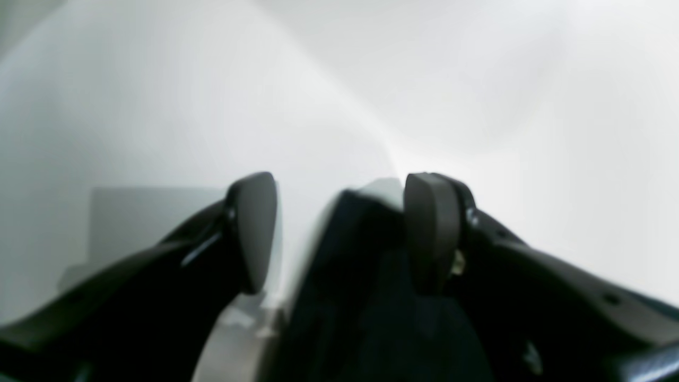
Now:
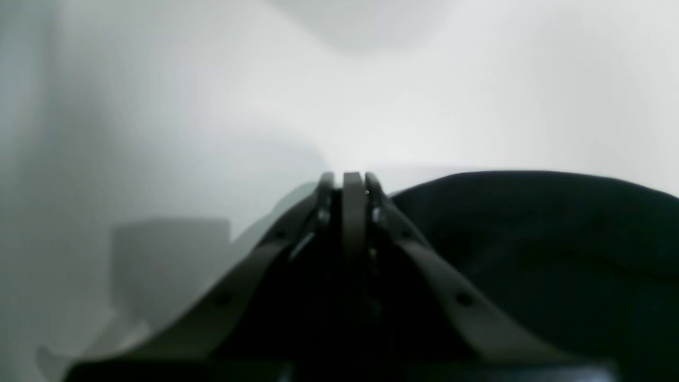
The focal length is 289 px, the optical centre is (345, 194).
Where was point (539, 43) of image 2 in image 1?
[622, 153]
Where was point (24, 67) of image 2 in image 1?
[70, 120]
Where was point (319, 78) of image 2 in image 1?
[391, 168]
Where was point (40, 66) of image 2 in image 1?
[88, 121]
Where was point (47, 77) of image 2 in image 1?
[95, 135]
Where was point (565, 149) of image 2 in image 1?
[634, 269]
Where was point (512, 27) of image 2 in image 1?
[596, 133]
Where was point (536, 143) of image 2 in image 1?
[606, 260]
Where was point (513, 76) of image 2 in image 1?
[592, 186]
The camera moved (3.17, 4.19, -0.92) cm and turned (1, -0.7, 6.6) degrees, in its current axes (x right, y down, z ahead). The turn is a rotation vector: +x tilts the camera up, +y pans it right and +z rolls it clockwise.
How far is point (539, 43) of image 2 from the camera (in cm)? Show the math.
In image 1: (622, 153)
Lens distortion: small
With the camera's turn undone = (622, 153) rotated by (-1, 0.7, -6.6) degrees = (622, 126)
Shift in x = 622 - 539 = 83 px
Pixels from centre = 622 - 345 = 277 px
Depth = (focal length * move right - pixels from centre * move ahead) / shift = (289 * 3.17 - 277 * (-0.92)) / 83 = (916.13 - (-254.84)) / 83 = 1170.97 / 83 = 14.1 cm
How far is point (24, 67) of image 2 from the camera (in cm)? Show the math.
In image 1: (70, 120)
Lens distortion: too large to triangulate
Depth by eye: about 12.5 cm
